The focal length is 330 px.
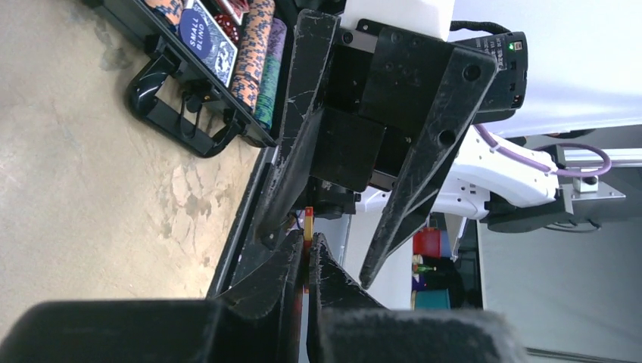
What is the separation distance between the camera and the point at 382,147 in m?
0.19

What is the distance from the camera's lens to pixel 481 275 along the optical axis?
9.158 feet

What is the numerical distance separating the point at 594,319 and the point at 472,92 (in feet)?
10.90

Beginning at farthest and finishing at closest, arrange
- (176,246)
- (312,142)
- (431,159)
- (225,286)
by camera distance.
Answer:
(225,286) → (176,246) → (312,142) → (431,159)

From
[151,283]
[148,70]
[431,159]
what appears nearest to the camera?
[431,159]

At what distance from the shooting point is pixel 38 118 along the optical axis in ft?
0.73

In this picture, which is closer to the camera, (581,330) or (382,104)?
(382,104)

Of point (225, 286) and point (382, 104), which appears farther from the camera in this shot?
point (225, 286)

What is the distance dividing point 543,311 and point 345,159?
3162 millimetres

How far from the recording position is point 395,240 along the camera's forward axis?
0.566ft

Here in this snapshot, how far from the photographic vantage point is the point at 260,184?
52.8 centimetres

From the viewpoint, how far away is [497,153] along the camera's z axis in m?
0.37

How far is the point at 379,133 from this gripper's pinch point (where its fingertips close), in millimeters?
74

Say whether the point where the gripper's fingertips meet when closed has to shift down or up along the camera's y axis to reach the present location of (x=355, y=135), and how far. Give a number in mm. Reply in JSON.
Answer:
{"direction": "up", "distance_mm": 52}

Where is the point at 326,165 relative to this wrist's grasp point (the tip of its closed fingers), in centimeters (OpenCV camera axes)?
(0.8, -3.5, 4.8)

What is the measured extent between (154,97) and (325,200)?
0.28 m

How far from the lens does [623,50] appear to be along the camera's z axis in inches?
25.07

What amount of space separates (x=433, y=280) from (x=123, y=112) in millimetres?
2869

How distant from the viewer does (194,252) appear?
1.247ft

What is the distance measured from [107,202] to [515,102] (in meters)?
0.33

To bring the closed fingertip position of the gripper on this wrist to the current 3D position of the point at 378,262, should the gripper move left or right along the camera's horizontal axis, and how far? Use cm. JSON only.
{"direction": "right", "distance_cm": 3.2}

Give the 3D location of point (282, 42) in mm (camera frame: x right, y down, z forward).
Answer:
(-67, -218, 498)

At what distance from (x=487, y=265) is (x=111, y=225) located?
3.08 metres

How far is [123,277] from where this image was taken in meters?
0.29

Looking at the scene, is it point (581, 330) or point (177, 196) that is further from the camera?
point (581, 330)

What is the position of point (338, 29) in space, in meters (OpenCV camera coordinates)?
(0.007, -0.080, 0.167)

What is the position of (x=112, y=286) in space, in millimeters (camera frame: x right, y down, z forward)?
(-185, 89, 278)
